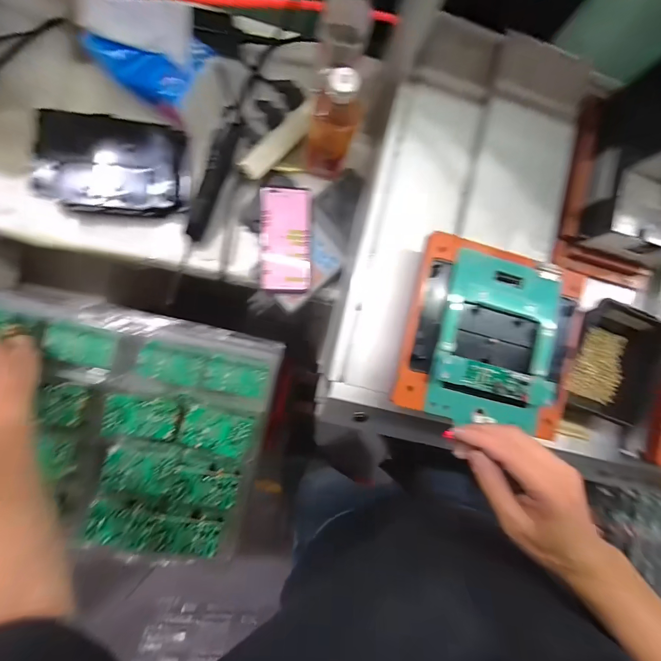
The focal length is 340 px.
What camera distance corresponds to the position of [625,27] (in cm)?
90.9

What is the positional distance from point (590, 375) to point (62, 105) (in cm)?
88.3

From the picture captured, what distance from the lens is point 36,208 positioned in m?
0.544

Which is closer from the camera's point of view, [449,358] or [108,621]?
[449,358]

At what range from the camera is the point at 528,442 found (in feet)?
0.945

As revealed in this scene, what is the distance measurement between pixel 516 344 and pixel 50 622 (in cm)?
48.7

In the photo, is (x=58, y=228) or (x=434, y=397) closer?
(x=434, y=397)

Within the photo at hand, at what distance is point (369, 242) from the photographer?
1.432 feet

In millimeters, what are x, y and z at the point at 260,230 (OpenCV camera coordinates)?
(-109, -157, 537)

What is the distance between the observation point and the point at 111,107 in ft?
1.861

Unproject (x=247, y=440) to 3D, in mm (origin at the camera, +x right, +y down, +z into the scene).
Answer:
(-134, 176, 549)

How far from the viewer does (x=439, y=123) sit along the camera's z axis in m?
0.450

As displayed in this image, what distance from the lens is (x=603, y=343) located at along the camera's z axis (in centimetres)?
46.6

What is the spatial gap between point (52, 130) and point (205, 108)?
0.690 ft

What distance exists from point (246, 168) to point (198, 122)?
93 mm

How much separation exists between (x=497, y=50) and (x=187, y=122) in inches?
17.11

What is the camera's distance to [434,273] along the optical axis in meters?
0.385

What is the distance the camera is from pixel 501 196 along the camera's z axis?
448 millimetres

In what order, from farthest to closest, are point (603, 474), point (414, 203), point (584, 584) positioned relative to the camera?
point (603, 474) > point (414, 203) > point (584, 584)

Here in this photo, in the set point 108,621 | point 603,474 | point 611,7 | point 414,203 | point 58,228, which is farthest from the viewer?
point 108,621

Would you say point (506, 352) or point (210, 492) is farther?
point (210, 492)

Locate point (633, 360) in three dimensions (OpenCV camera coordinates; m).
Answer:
(0.398, 0.039, 0.451)

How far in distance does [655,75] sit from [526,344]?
33.0 cm
